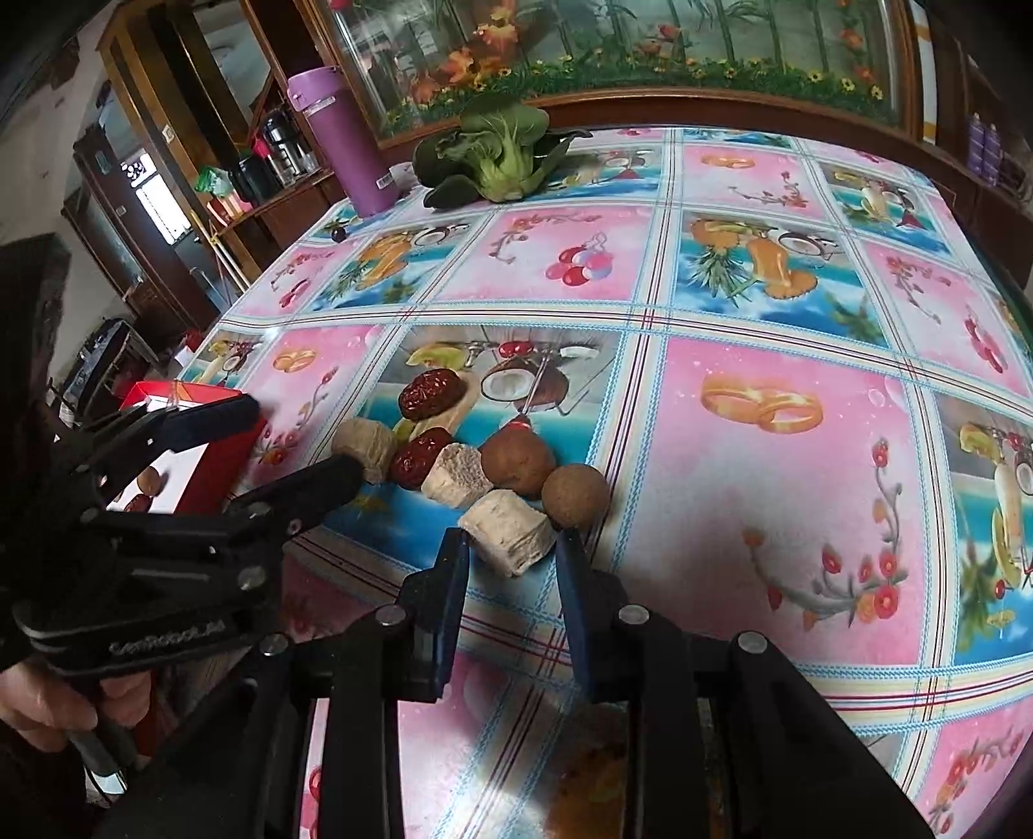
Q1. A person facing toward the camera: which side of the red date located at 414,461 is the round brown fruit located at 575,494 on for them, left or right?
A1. left

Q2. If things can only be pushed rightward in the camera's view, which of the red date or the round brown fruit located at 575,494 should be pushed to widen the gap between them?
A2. the round brown fruit

